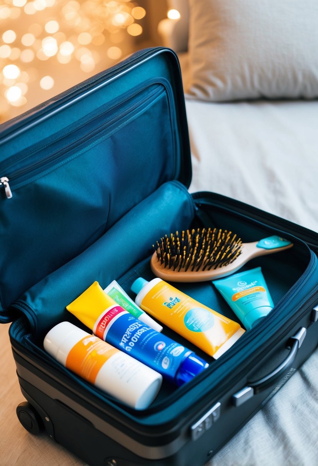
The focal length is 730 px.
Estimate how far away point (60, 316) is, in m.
0.95
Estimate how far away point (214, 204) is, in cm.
111.9
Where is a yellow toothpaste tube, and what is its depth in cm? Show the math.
Pixel: (187, 316)
Opposite edges: (132, 284), (233, 343)
Apparent span = √((233 − 132)² + (343 − 284)²) = 117 px
Physical span ≈ 15.3 cm
Distance = focal length × physical span / apparent span = 730 × 15.3 / 117 = 95.5 cm
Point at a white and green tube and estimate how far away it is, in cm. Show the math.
Pixel: (130, 305)
Opposite edges: (108, 286), (160, 331)
Apparent span = √((160 − 108)² + (331 − 286)²) = 69 px
Physical span ≈ 9.3 cm
Distance = focal length × physical span / apparent span = 730 × 9.3 / 69 = 98.4 cm
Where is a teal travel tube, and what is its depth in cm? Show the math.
Pixel: (246, 295)
Opposite edges: (231, 275), (262, 317)
Apparent span = √((262 − 231)² + (317 − 275)²) = 52 px
Physical span ≈ 7.1 cm
Distance = focal length × physical span / apparent span = 730 × 7.1 / 52 = 99.7 cm
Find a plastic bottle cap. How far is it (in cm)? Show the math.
Pixel: (62, 340)
Opposite edges: (49, 353), (76, 326)
Apparent span = √((76 − 49)² + (353 − 326)²) = 38 px
Physical span ≈ 4.7 cm
Distance = focal length × physical span / apparent span = 730 × 4.7 / 38 = 90.3 cm
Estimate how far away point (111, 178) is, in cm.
103.0
